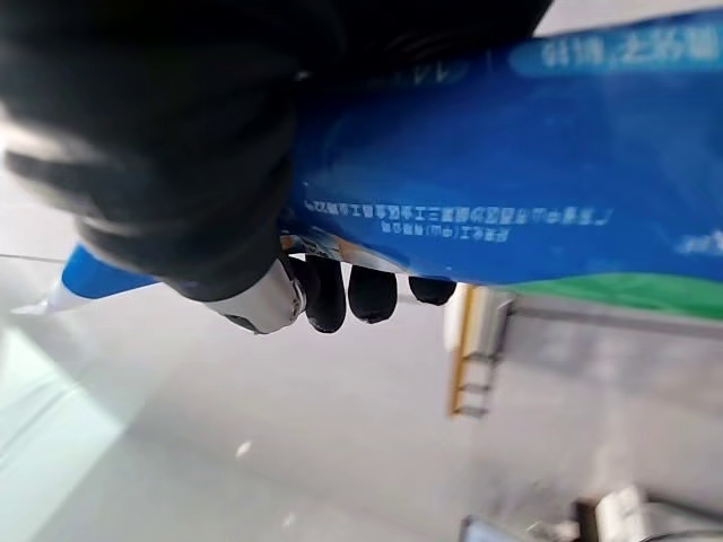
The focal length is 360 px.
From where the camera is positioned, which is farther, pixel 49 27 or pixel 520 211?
pixel 520 211

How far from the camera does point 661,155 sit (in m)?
0.06

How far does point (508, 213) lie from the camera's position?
0.07 meters

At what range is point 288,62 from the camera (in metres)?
0.06

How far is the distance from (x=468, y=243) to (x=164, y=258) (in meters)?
0.07

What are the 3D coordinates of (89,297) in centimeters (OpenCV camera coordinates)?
(-11.1, 0.4, 15.7)

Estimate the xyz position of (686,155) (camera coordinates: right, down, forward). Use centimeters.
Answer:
(5.6, -2.2, 5.8)

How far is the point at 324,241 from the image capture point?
4.27 inches

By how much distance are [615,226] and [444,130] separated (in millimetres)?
39

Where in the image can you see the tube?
(508,169)

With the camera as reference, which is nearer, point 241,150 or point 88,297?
point 241,150

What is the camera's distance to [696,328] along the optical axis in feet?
1.43

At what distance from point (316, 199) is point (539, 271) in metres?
0.06

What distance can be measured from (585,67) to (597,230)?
0.03 metres

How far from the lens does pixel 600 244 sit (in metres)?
0.08

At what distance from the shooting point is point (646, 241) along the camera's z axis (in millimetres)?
68

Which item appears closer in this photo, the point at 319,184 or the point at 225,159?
the point at 225,159

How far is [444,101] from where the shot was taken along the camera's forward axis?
0.245 feet
